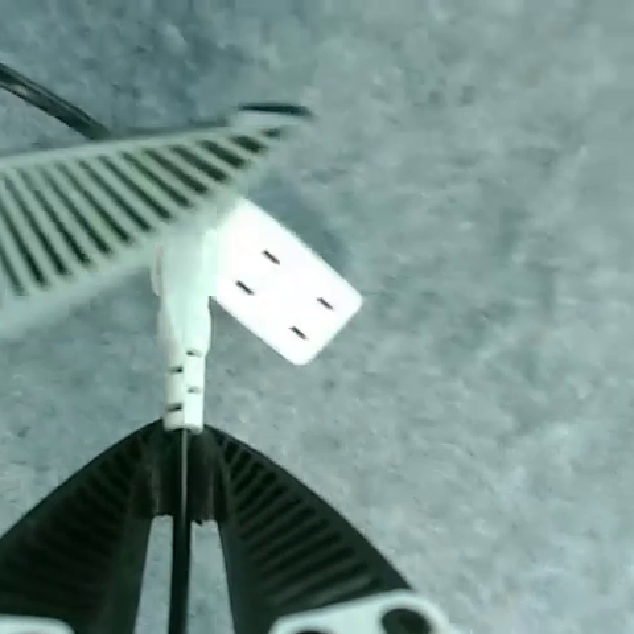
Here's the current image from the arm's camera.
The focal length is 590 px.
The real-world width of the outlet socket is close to 3 cm.
